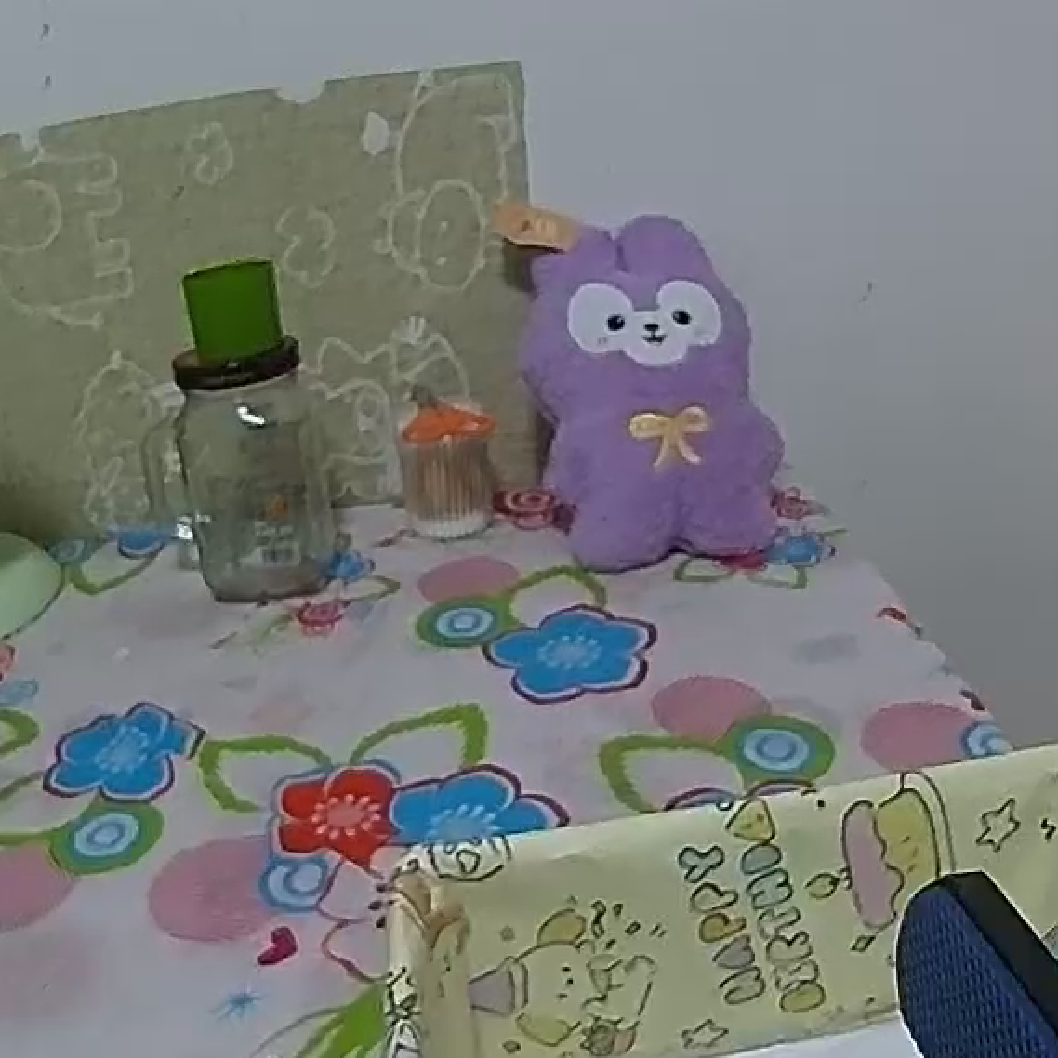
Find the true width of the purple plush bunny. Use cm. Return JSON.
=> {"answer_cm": 12.1}
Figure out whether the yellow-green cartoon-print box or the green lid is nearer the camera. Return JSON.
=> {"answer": "yellow-green cartoon-print box"}
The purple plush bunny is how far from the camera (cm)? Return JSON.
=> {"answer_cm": 63.7}
